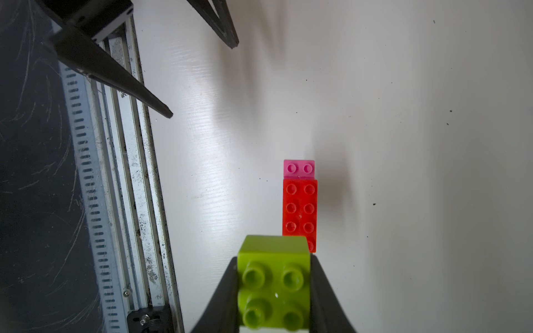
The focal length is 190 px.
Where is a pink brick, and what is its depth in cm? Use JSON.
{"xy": [298, 169], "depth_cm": 19.4}
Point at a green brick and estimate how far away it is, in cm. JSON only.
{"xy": [273, 258], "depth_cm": 7.7}
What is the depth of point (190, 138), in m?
0.293
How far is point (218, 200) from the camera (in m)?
0.295
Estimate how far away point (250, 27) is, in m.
0.278
